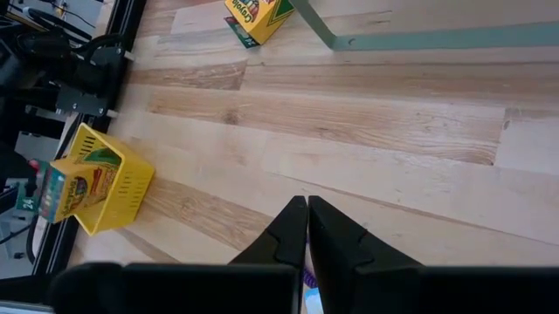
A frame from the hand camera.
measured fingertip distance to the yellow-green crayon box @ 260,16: 0.275 m.
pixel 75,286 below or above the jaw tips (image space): Below.
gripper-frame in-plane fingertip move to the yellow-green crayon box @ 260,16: 0.033 m left, 0.094 m up.
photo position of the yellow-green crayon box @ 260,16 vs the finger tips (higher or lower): Higher.
